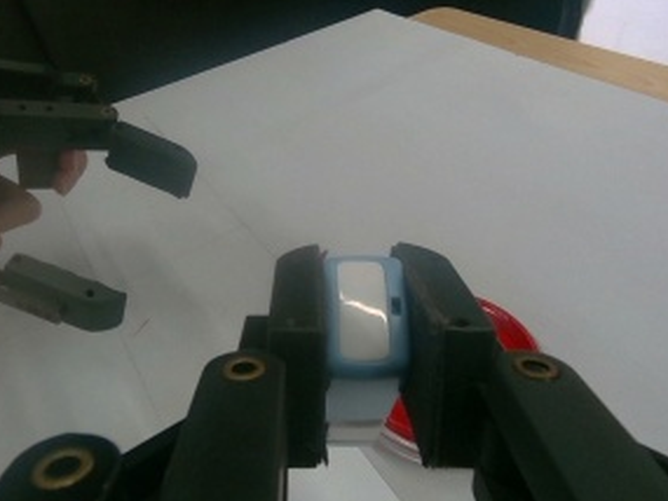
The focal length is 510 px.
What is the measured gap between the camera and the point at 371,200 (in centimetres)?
31.9

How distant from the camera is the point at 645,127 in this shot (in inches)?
13.64

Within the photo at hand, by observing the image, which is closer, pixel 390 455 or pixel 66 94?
pixel 390 455

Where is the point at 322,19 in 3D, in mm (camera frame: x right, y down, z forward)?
(-27, -504, 1118)

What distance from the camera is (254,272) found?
0.282 m

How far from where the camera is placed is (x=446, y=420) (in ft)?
0.247

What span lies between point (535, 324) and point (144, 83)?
1.022 metres

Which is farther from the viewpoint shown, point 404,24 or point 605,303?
point 404,24

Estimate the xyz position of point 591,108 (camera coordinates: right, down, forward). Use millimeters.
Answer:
(183, -101, 371)

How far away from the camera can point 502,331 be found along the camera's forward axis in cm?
21.8

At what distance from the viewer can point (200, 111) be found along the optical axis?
1.427 ft

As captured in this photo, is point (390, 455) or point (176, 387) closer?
point (390, 455)

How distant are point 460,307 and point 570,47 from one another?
50.6 cm

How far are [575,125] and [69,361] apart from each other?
34.8cm

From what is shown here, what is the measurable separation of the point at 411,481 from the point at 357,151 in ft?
0.770

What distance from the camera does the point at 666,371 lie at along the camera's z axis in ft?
0.695

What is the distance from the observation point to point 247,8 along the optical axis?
1.037m

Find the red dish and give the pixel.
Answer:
(509, 331)
